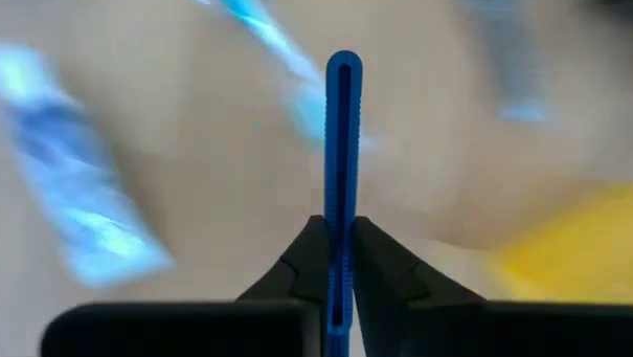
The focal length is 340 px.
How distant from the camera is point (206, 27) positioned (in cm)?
15.1

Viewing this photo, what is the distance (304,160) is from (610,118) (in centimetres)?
18.5

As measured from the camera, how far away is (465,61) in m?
0.18

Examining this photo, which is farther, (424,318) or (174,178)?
(174,178)

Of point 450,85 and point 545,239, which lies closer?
point 450,85

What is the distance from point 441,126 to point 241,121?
0.10m

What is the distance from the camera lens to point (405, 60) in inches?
6.76

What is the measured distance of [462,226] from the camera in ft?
0.62

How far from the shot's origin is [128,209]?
0.15 metres

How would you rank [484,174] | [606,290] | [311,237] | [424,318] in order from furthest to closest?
1. [606,290]
2. [484,174]
3. [311,237]
4. [424,318]

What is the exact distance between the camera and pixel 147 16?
0.476ft

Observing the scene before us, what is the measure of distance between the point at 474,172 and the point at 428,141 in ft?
0.11

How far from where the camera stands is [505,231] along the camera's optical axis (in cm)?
19.7

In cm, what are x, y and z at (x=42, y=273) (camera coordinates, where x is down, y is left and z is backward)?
(4.3, 12.4, -15.0)

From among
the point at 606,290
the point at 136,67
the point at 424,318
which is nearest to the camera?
the point at 424,318

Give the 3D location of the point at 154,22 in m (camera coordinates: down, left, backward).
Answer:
(-0.069, 0.072, -0.146)

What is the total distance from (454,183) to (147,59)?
0.17 meters

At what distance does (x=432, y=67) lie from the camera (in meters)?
0.17

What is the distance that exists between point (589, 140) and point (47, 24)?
28.4 cm

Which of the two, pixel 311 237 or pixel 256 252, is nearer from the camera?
pixel 311 237

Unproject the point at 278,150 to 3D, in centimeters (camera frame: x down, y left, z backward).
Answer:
(-1.4, 1.8, -16.4)

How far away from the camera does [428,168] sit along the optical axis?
0.18 metres

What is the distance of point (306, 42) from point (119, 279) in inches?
5.59
